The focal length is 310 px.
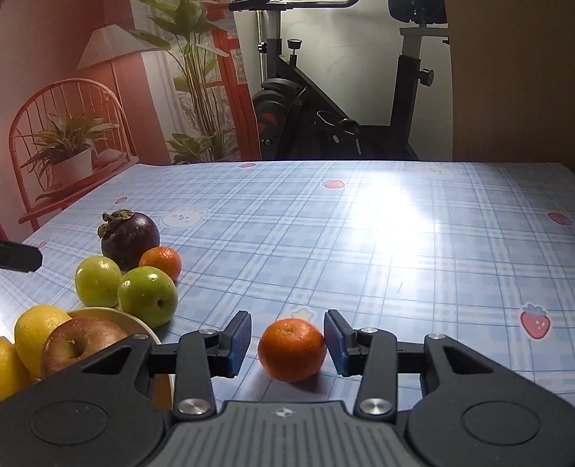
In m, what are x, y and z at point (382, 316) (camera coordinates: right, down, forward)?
(0.061, 0.053, 0.188)

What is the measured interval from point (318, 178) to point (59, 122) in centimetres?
83.8

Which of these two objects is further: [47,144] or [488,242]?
[47,144]

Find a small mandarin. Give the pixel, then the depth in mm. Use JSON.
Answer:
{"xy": [292, 355], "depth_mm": 127}

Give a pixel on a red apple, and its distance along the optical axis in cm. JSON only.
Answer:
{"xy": [78, 343], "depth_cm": 12.6}

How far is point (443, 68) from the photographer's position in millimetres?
899

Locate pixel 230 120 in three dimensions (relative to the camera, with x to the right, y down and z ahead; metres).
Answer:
(-0.216, -0.434, 1.120)

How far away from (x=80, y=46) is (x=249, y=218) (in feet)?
2.886

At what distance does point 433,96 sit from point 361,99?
1.084 feet

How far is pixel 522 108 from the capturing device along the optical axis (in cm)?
34.7

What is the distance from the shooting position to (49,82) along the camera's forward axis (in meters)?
0.636

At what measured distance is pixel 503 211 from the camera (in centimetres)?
25.8

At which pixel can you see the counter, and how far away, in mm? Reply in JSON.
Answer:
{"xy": [411, 258], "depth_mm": 230}

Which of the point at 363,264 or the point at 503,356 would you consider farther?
the point at 363,264

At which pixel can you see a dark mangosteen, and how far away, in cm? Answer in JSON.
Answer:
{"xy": [130, 235], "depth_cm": 25.6}

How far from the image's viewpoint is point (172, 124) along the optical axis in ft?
3.209

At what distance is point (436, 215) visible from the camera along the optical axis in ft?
0.899

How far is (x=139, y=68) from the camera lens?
824 millimetres

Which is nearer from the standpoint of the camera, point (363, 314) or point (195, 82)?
point (363, 314)

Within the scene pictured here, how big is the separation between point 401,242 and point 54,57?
3.367ft

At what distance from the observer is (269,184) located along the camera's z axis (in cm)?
40.4

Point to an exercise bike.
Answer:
(328, 105)
